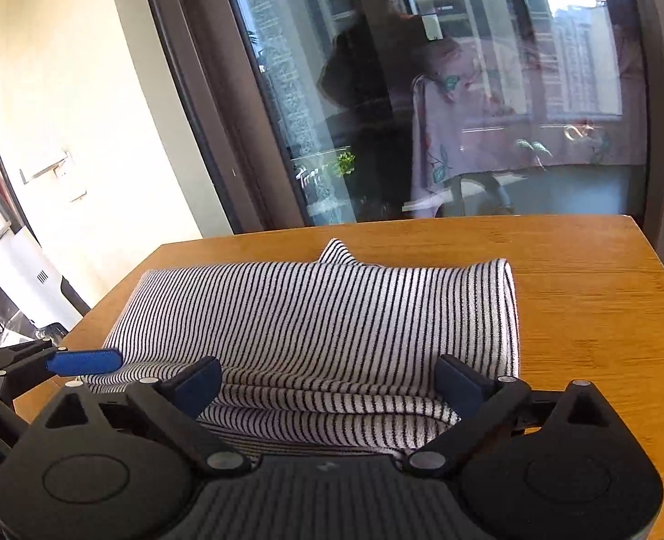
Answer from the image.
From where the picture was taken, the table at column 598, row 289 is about 6.7 inches away.
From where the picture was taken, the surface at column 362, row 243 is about 11.6 inches away.
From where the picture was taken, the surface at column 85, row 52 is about 16.0 inches away.
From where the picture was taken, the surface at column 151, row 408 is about 2.7 inches away.
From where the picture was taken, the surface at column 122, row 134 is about 19.2 inches away.
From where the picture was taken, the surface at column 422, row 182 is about 23.5 inches away.
